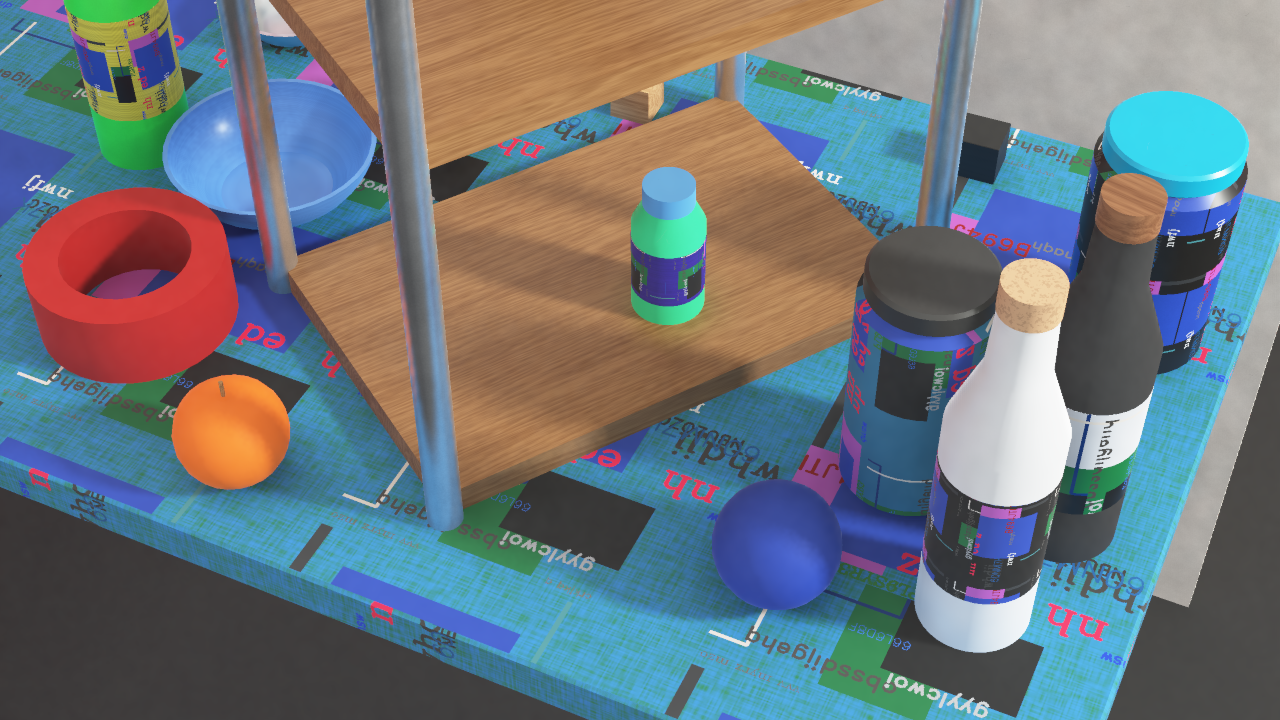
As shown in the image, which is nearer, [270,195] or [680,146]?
[270,195]

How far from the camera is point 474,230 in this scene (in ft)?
3.998

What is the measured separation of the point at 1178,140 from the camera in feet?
3.506

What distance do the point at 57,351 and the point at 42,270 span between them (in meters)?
0.047

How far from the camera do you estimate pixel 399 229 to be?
3.030 ft

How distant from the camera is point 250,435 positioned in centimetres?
106.1

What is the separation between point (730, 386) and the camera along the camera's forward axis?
1146 mm

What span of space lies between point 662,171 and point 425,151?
9.78 inches

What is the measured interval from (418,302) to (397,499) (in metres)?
0.174

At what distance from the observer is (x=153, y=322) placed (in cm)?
112.5

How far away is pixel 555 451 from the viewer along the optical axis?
3.603ft

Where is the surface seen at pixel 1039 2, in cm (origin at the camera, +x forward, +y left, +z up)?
(154.8, -30.7, 27.5)

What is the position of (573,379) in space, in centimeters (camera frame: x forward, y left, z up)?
(113.1, 3.7, -1.1)

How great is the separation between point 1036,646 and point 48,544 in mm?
1241

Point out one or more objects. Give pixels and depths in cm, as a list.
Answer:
- jar (911, 358): 99.2 cm
- bottle (998, 472): 92.3 cm

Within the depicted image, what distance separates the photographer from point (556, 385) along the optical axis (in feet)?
3.702

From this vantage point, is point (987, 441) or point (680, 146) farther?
point (680, 146)

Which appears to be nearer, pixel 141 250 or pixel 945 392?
pixel 945 392
